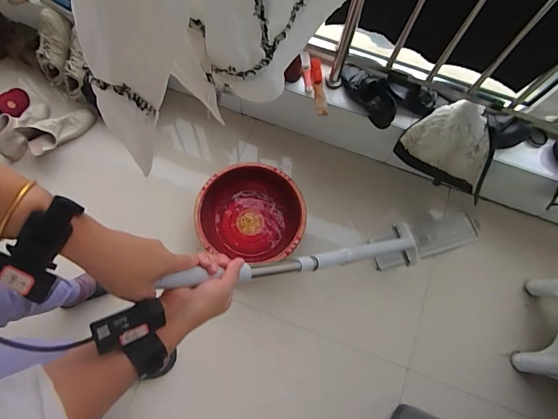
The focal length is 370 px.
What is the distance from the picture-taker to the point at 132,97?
0.276 meters

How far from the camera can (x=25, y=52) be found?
4.878 feet

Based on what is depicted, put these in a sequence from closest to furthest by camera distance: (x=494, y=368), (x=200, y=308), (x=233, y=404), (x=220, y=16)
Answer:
(x=220, y=16)
(x=200, y=308)
(x=233, y=404)
(x=494, y=368)

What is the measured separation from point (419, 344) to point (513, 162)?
0.700 meters

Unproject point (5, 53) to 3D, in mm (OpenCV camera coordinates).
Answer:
(-1169, -665, 1529)

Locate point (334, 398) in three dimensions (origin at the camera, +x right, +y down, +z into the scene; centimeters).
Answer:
(18.0, 62.1, 122.6)

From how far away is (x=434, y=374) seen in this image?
128.7cm

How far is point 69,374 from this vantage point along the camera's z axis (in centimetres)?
35.3

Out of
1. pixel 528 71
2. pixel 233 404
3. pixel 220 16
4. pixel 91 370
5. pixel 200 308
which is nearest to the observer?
pixel 220 16

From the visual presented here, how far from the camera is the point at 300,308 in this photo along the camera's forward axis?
1.342 metres

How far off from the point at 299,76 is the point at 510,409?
1.328 metres

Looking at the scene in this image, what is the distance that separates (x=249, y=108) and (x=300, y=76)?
0.889 feet

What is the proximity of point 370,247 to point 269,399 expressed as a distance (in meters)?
0.678

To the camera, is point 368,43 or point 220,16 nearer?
point 220,16

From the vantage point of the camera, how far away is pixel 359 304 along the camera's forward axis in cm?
134.9

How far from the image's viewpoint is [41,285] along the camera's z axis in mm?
330

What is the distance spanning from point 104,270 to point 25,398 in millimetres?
132

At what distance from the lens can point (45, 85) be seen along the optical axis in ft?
5.340

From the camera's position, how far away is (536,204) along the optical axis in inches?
57.14

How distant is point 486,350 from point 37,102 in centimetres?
203.3

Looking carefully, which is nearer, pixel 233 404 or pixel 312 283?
pixel 233 404

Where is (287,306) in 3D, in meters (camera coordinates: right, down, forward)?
(0.029, 0.351, 1.339)
